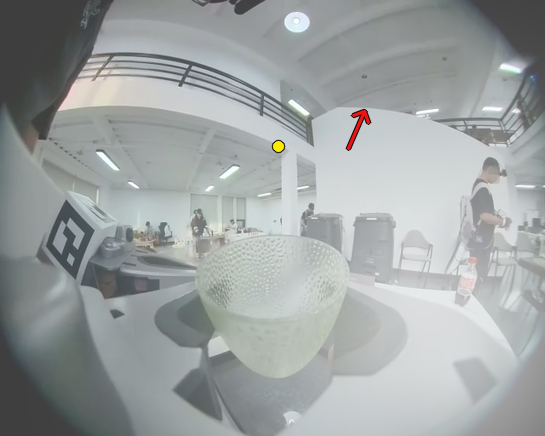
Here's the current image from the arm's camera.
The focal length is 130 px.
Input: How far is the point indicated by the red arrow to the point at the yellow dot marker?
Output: 2.08 m
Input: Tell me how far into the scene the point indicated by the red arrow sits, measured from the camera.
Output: 1.94 m
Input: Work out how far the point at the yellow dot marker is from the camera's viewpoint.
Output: 2.19 m
